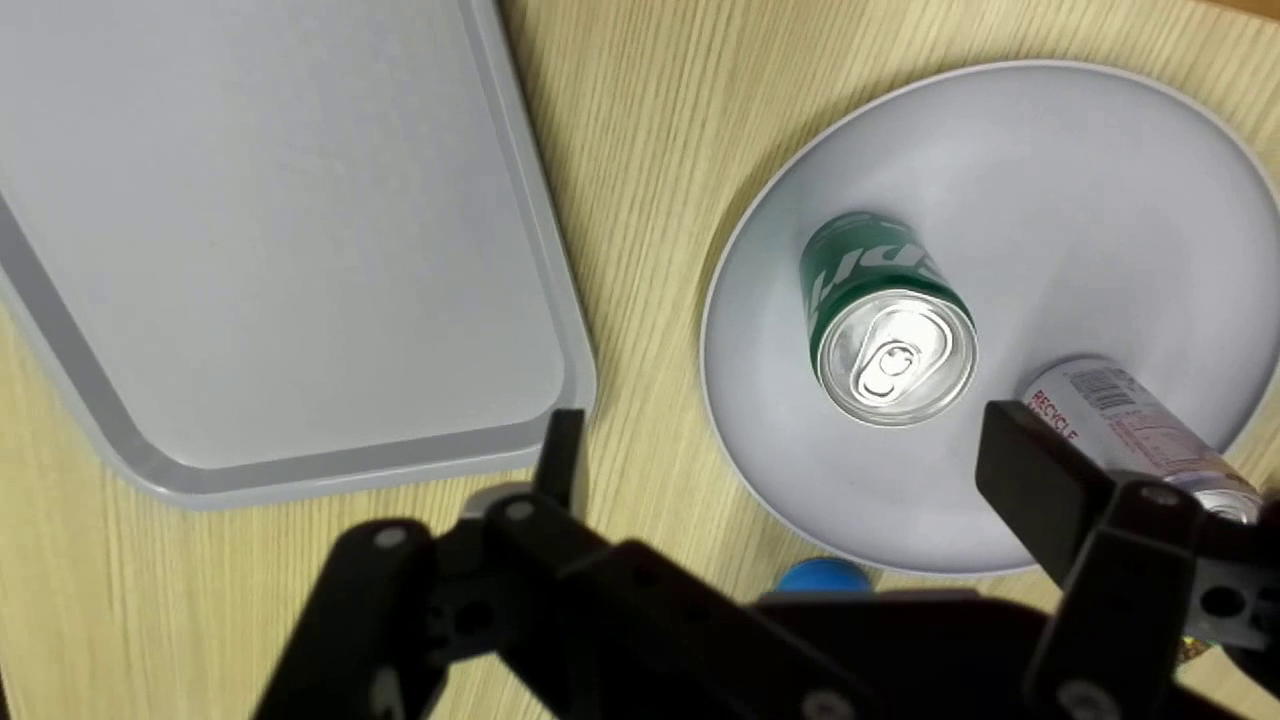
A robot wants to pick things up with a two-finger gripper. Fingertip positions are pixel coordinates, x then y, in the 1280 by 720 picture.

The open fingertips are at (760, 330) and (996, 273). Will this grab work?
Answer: Yes

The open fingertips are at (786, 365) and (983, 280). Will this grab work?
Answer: Yes

